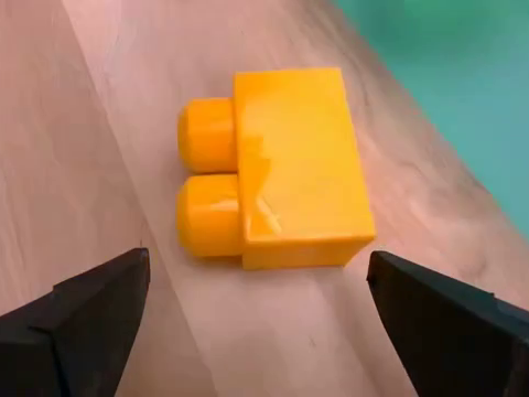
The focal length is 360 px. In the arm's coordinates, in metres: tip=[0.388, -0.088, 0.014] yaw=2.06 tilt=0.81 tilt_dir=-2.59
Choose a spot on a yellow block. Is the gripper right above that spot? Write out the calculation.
Yellow block: at (278, 165)
Where the gripper would land: (264, 259)
Error right in the picture ≈ 0.006 m
Error up in the picture ≈ 0.028 m
Picture right, in the arm's axes = (cos(yaw), sin(yaw)) = (cos(2.06), sin(2.06)) = (-0.470, 0.883)
Picture up, in the arm's axes = (-sin(yaw), cos(yaw)) = (-0.883, -0.470)
Move = error right * picture right + error up * picture up = 0.006 * (-0.470, 0.883) + 0.028 * (-0.883, -0.470) = (-0.028, -0.008) m
New position = tip + move = (0.388, -0.088) + (-0.028, -0.008) = (0.360, -0.096) m
Distance to move = sqrt((-0.028)^2 + (-0.008)^2) = 0.029 m
Lined up (within 0.02 m)? 0.029 >= 0.02, so no
